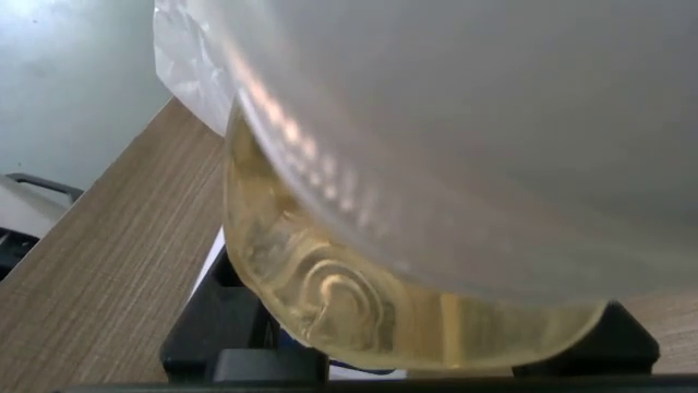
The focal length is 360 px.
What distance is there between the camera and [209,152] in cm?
29.3

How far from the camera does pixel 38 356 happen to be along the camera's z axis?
18.2cm

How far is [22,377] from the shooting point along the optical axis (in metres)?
0.175
